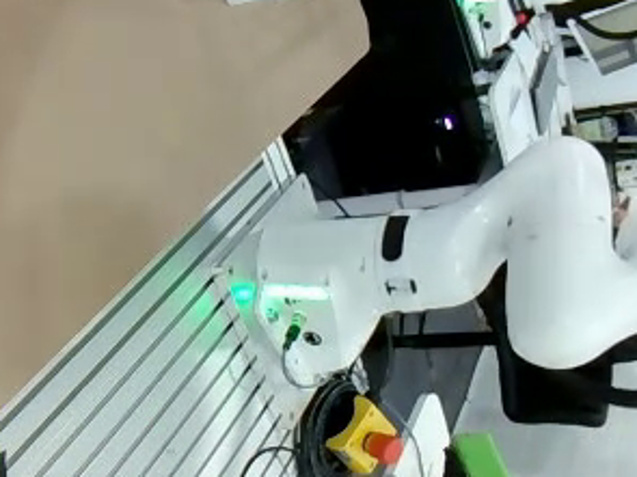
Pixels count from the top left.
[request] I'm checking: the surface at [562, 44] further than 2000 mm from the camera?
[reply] Yes.
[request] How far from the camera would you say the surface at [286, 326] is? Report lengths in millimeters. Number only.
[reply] 880
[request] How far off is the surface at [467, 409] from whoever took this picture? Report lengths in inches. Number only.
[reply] 147.4
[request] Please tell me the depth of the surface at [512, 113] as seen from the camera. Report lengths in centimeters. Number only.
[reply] 196.2
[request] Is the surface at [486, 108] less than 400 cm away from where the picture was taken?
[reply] Yes.
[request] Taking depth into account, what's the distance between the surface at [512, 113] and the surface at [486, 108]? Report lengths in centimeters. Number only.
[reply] 16.4
